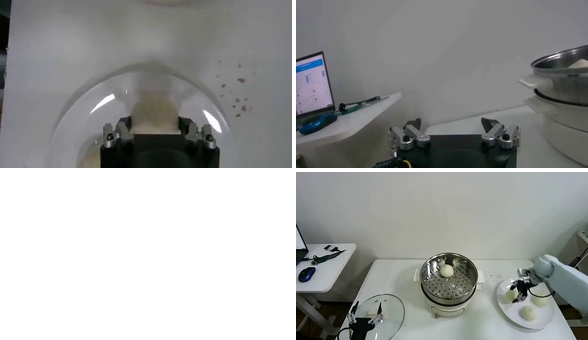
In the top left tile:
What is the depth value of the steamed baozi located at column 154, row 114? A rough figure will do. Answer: I'd say 27 centimetres.
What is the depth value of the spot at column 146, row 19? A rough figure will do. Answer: I'd say 30 centimetres.
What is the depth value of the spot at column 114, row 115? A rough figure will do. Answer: I'd say 27 centimetres.
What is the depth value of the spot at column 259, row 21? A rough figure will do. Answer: I'd say 33 centimetres.
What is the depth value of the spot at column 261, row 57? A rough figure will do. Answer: I'd say 32 centimetres.
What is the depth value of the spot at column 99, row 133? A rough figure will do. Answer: I'd say 26 centimetres.
